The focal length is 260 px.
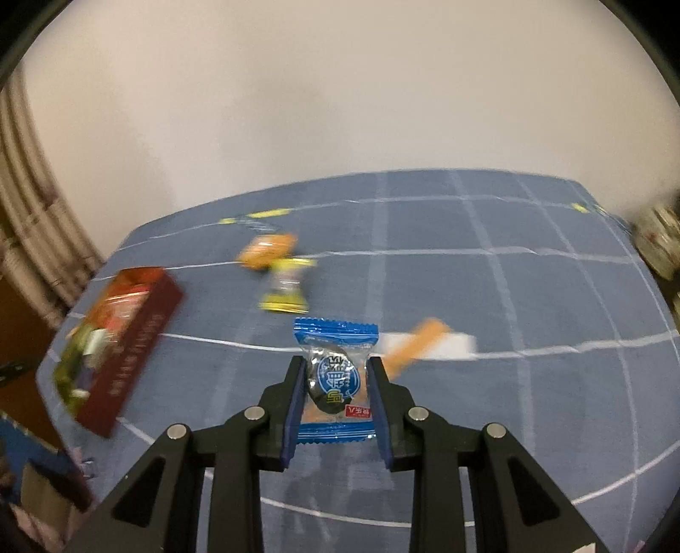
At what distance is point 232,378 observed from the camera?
0.214m

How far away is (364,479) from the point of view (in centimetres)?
13.8

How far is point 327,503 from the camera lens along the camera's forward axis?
13.0cm

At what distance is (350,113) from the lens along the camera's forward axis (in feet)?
1.208

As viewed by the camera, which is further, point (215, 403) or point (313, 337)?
point (215, 403)

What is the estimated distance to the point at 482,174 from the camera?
368mm

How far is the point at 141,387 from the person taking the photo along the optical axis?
22.5 cm

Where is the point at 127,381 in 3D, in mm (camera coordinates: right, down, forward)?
(-244, 102, 223)

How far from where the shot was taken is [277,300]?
0.256 metres

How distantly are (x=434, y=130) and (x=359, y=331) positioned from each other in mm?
406

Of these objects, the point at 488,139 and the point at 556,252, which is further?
the point at 488,139

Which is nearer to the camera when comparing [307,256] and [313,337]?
[313,337]

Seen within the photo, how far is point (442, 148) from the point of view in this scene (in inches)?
14.86

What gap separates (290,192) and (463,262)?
34.0cm

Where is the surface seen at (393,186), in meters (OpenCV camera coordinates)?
(0.093, -0.172, 0.387)

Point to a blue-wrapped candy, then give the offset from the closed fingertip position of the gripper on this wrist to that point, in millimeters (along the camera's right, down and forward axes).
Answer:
(335, 378), offset (-1, 0, -18)

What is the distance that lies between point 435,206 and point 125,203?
2.852ft

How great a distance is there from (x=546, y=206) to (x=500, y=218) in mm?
108
